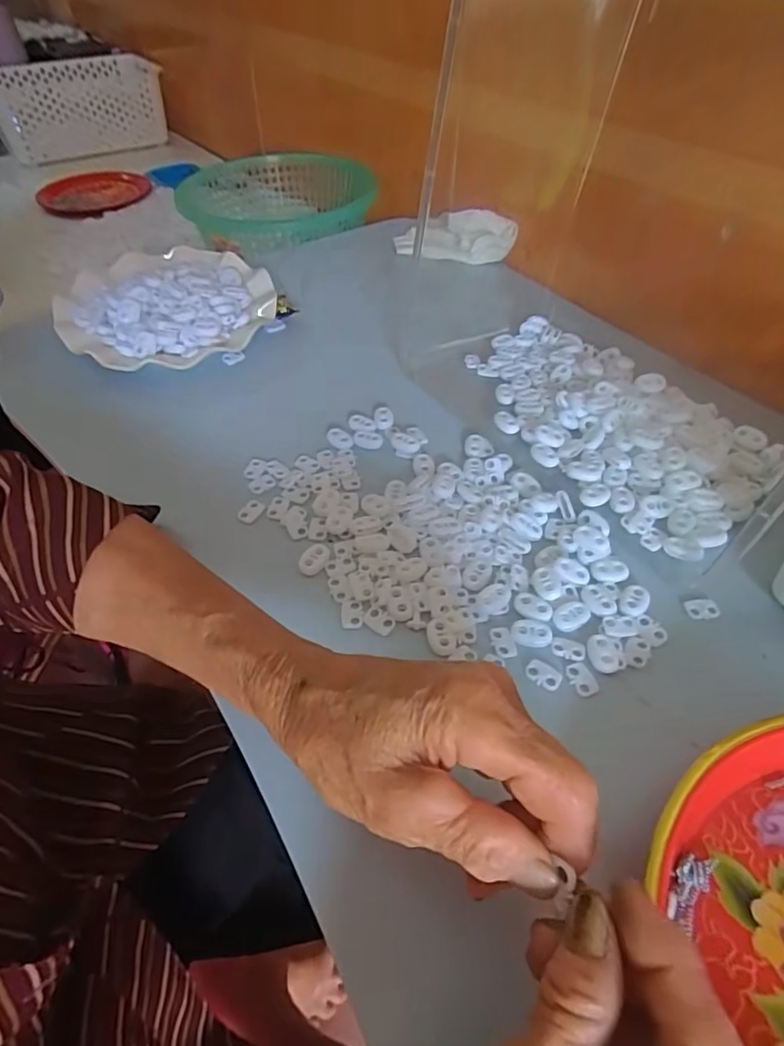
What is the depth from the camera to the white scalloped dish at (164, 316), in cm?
50.1
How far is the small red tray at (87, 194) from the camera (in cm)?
92.0
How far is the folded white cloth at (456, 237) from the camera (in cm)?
59.6
